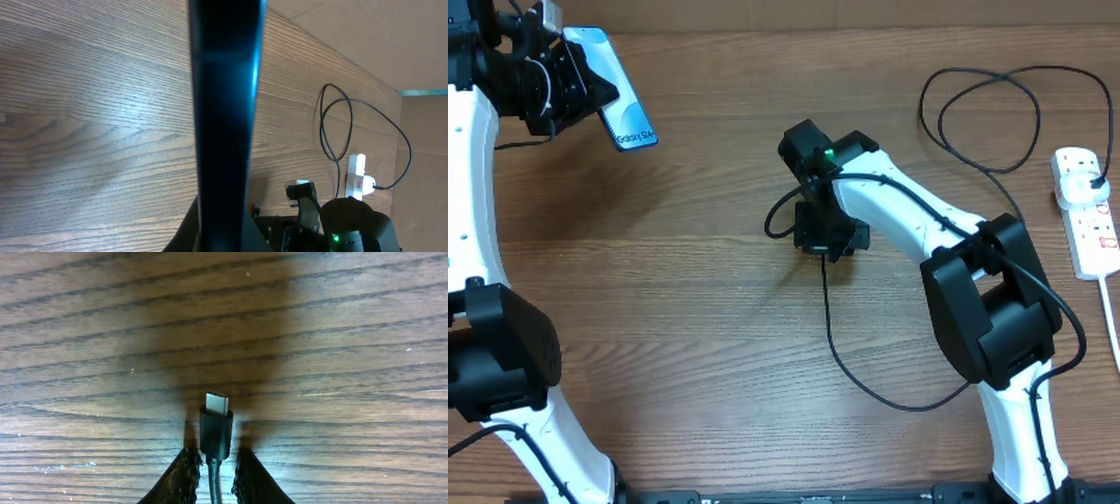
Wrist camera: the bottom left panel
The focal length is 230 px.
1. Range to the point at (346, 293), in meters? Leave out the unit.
0.068
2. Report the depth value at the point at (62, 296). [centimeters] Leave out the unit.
7.1
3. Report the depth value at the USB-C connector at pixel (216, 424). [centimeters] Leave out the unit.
8.3
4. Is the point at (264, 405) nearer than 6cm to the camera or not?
nope
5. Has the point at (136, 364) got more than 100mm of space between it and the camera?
nope
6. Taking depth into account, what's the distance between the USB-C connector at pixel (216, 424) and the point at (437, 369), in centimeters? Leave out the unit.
7.9
